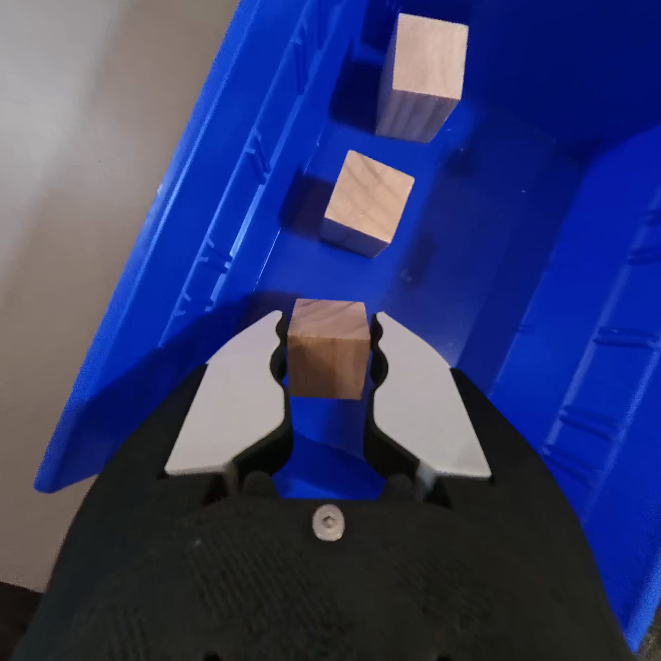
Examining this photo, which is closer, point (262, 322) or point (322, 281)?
point (262, 322)

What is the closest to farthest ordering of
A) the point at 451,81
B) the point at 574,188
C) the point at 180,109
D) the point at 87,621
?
the point at 87,621, the point at 451,81, the point at 180,109, the point at 574,188

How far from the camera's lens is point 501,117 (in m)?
0.19

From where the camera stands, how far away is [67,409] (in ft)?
0.27

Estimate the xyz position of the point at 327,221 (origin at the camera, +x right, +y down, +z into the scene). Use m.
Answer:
(-0.002, -0.059, 0.151)

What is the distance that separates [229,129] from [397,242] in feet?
0.41

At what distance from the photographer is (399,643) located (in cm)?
3.8

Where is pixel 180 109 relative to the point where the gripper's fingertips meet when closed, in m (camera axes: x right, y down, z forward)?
(-0.095, -0.134, 0.031)

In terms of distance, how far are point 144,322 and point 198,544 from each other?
0.240ft

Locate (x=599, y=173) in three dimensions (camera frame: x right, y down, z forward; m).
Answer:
(0.185, -0.108, 0.191)

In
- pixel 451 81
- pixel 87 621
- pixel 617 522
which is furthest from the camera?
pixel 451 81

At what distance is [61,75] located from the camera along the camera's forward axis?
0.557 feet

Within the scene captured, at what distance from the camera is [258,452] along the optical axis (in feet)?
0.22

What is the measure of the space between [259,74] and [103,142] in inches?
5.61

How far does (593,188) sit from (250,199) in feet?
0.75

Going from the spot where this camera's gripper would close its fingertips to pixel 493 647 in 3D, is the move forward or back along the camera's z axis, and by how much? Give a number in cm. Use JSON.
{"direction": "back", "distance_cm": 10.8}

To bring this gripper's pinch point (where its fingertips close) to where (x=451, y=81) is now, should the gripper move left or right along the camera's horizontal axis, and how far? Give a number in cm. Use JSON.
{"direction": "right", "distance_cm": 6.6}

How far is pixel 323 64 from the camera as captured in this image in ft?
0.46

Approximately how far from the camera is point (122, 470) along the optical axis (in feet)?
0.20

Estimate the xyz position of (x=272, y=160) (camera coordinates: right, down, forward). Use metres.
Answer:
(-0.028, -0.081, 0.133)

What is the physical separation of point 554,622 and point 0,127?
1.026 feet

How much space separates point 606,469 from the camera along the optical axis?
126mm

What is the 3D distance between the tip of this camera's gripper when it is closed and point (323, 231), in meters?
0.06

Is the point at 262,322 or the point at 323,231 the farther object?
the point at 323,231

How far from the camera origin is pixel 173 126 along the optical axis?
0.18 meters

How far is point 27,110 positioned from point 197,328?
0.18 m

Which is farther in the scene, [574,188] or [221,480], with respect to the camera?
[574,188]
